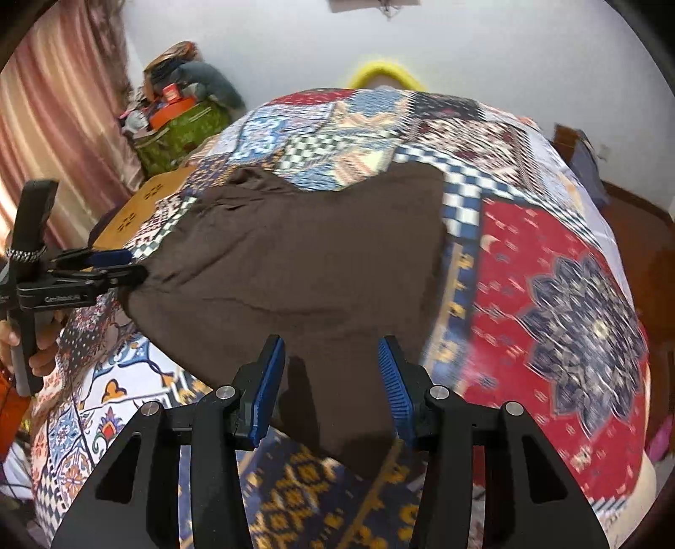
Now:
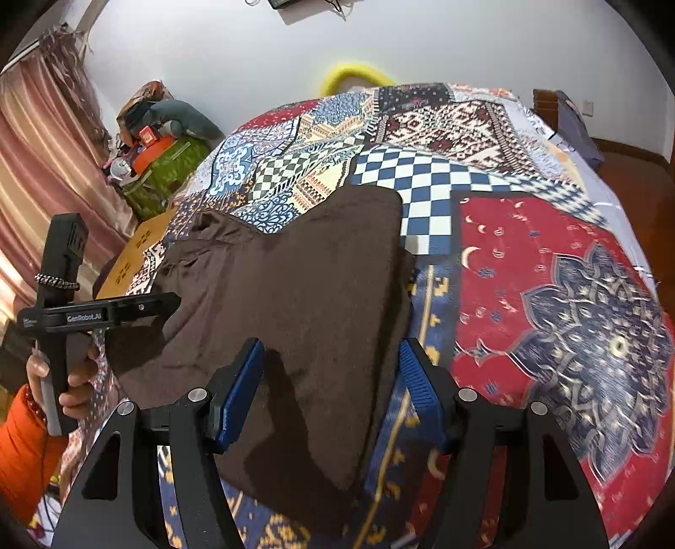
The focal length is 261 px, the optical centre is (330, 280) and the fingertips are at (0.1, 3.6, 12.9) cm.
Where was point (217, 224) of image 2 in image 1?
[258, 180]
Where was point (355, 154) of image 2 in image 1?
[394, 145]
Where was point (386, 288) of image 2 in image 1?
[434, 249]
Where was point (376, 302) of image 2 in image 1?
[428, 258]
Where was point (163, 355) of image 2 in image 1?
[187, 292]
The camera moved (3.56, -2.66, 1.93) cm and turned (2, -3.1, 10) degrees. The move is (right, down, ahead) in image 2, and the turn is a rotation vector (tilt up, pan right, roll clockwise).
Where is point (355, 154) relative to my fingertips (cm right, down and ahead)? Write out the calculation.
Same point in image 1: (394, 145)
Lens distortion: too large to triangulate
Estimated depth: about 25.0 cm
Right of the camera: about 2.6 cm
Down from the camera: about -13.1 cm
From the fingertips = (right, down, depth) - fingertips = (2.6, -13.1, 25.0) - (0.1, 3.6, 12.9) = (2.5, -16.7, 12.1) cm
Between the fingers? no
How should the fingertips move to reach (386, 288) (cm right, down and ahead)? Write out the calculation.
Same point in image 1: (434, 249)
Lens distortion: too large to triangulate
Estimated depth: about 12.0 cm
Right of the camera = (x - centre x) * depth / focal length = (386 - 330) * 12.0 / 261 = 2.6 cm
Down from the camera = (y - centre y) * depth / focal length = (288 - 280) * 12.0 / 261 = 0.4 cm
From the fingertips = (right, down, depth) - fingertips = (2.6, 0.4, 12.0) - (0.1, 3.6, 12.9) = (2.5, -3.2, -0.9) cm
Between the fingers? no
